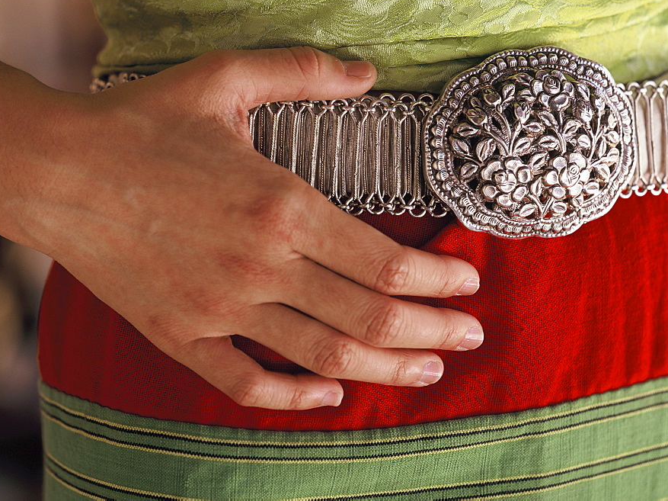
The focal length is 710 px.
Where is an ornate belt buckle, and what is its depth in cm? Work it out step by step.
Position in the image: (530, 142)
Opposite edges: (425, 165), (632, 121)
Span in the image = √((632 − 425)² + (165 − 121)²) = 212 px
Real span ≈ 7.5 cm
Depth = focal length × real span ÷ span in the image = 710 × 7.5 ÷ 212 = 25.1 cm
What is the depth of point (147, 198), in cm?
24.6
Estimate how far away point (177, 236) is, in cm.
24.7
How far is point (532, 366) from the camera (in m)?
0.261
